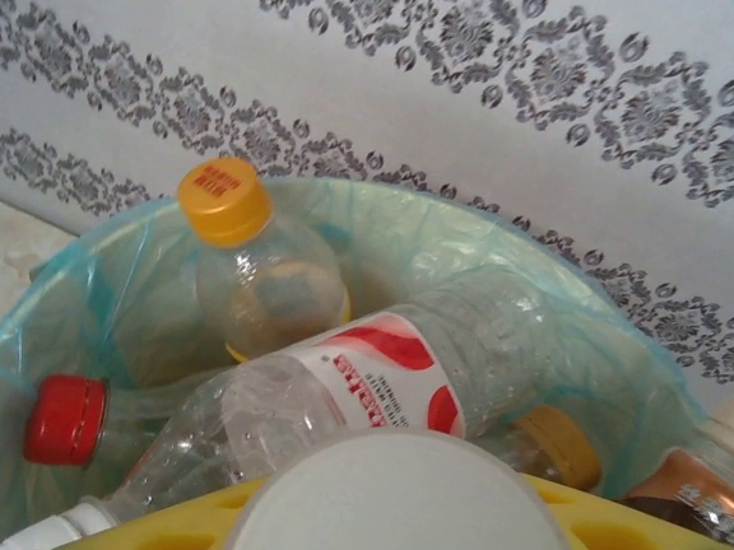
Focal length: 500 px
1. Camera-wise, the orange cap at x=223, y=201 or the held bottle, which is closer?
the held bottle
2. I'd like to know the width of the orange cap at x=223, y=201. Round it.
roughly 3cm
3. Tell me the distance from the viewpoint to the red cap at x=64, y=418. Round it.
roughly 16cm
